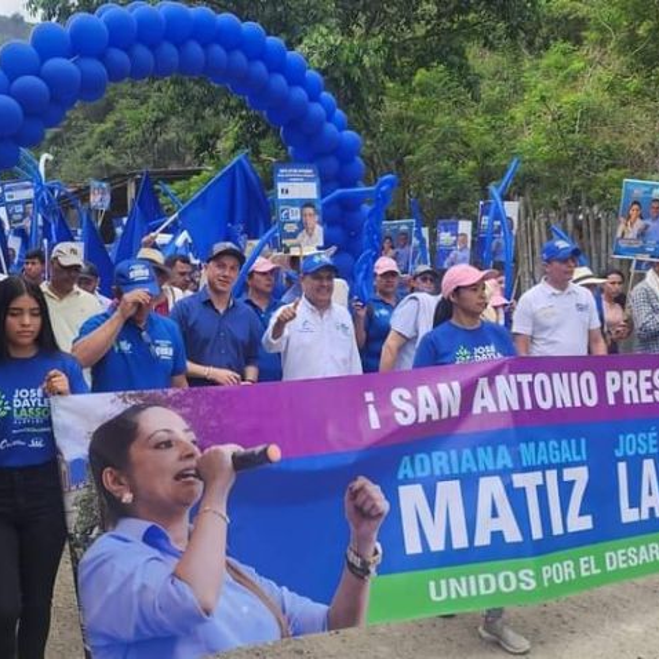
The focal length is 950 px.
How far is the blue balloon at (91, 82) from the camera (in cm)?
760.5
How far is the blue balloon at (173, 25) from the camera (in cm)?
833.6
